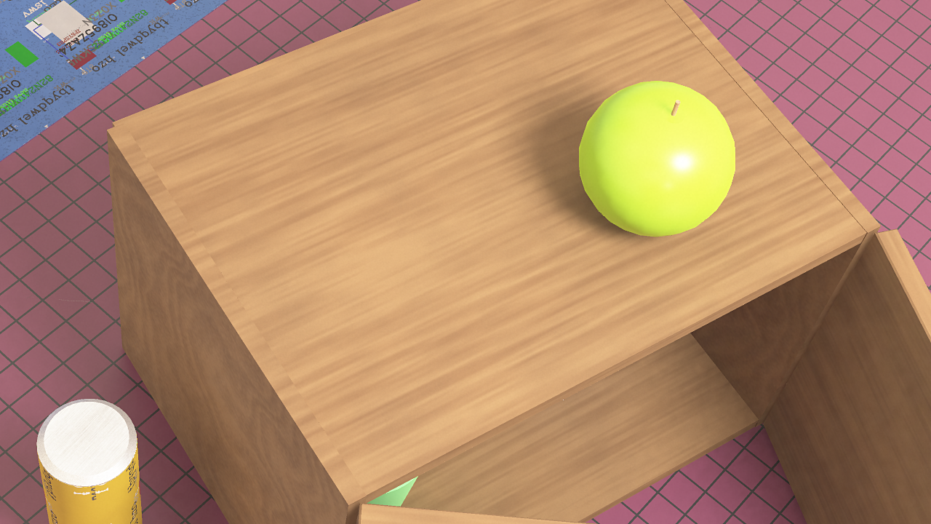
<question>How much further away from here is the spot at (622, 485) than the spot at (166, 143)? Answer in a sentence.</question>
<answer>Compared with the spot at (166, 143), the spot at (622, 485) is farther from the lens by 6.7 inches.</answer>
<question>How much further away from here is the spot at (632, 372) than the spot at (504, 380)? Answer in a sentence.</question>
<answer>Compared with the spot at (504, 380), the spot at (632, 372) is farther from the lens by 10.7 inches.</answer>
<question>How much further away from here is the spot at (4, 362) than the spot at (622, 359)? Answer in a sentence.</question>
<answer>Compared with the spot at (622, 359), the spot at (4, 362) is farther from the lens by 8.2 inches.</answer>
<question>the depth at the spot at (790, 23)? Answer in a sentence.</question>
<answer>In camera coordinates, the spot at (790, 23) has a depth of 52.7 inches.</answer>
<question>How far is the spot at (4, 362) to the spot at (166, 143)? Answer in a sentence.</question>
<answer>The spot at (166, 143) lies at a distance from the spot at (4, 362) of about 9.9 inches.</answer>
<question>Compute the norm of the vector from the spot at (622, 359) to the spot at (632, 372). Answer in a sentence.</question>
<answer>The estimated distance from the spot at (632, 372) to the spot at (622, 359) is 10.2 inches.</answer>
